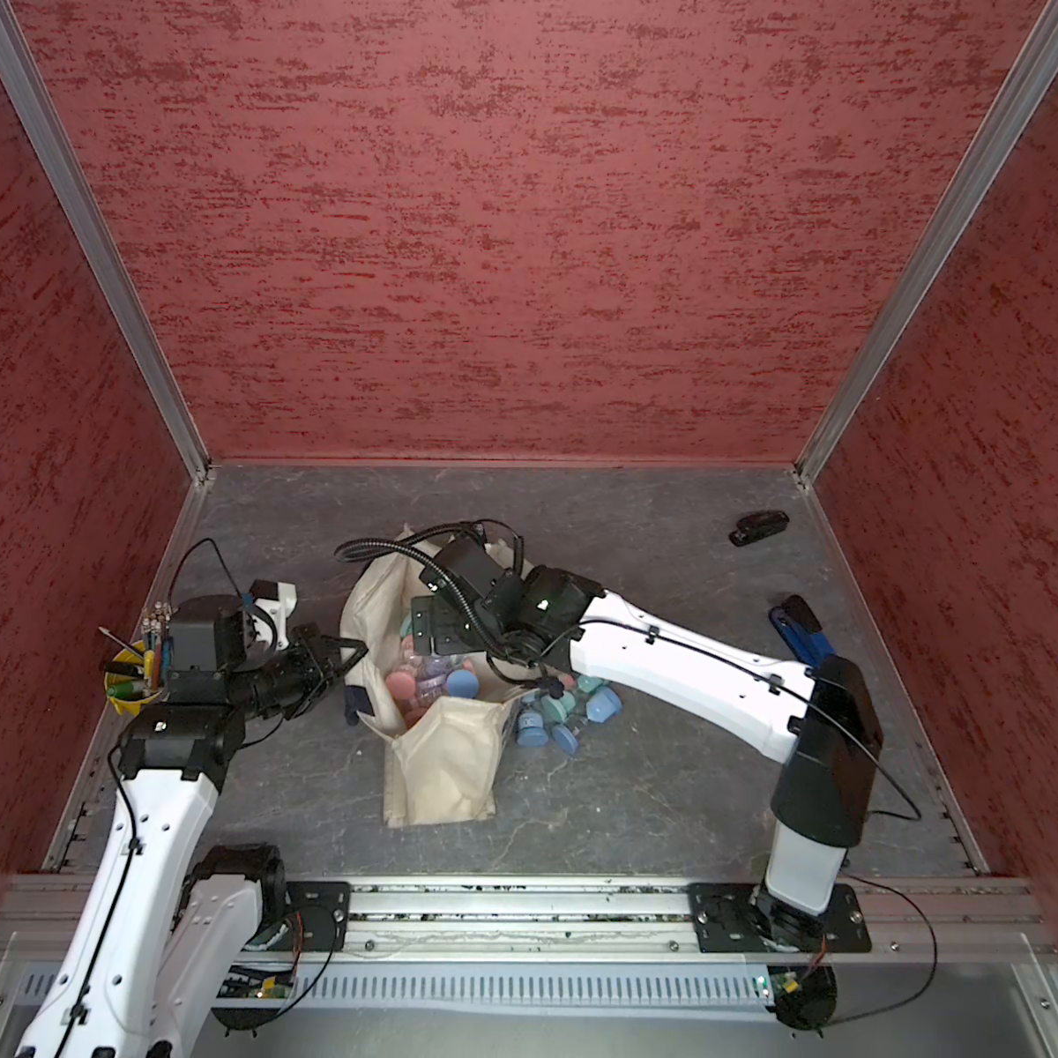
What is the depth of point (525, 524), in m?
1.142
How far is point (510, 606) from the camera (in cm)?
59.9
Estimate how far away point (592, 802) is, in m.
0.844
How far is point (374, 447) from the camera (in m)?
1.245
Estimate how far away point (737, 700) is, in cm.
47.4
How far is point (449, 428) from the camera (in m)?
1.197
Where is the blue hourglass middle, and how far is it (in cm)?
(604, 704), 90.1 cm
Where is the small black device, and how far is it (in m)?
(752, 527), 1.100 m
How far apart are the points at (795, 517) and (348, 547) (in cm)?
93.0
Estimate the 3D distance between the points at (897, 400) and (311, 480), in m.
1.014
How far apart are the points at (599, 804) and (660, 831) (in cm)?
8.2
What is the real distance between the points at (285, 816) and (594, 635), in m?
0.546
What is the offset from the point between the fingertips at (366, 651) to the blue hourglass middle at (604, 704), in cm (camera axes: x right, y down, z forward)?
31.0, 10.5, 15.1
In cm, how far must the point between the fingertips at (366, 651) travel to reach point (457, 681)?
15.1
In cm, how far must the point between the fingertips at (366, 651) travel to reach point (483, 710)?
15.9
